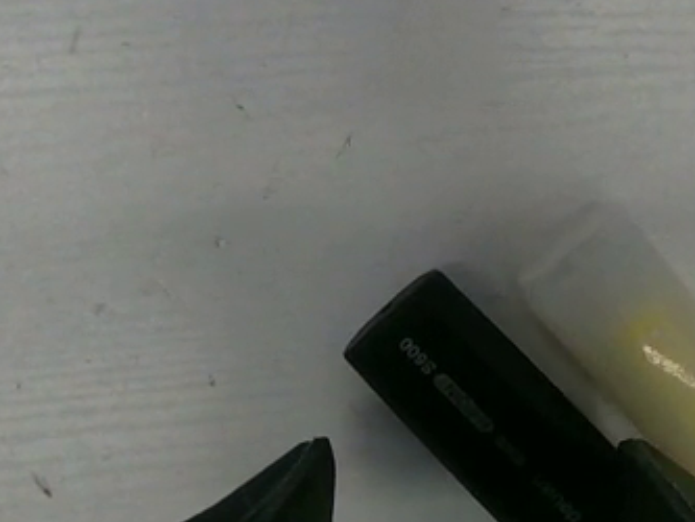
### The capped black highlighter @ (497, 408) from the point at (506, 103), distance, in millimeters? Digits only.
55

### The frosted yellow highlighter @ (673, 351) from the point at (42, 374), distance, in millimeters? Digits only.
119

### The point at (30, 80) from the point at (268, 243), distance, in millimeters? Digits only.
48

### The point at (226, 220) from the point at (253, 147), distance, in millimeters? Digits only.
14

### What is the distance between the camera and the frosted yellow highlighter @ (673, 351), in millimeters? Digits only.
140

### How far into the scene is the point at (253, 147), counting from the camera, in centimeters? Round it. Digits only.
15

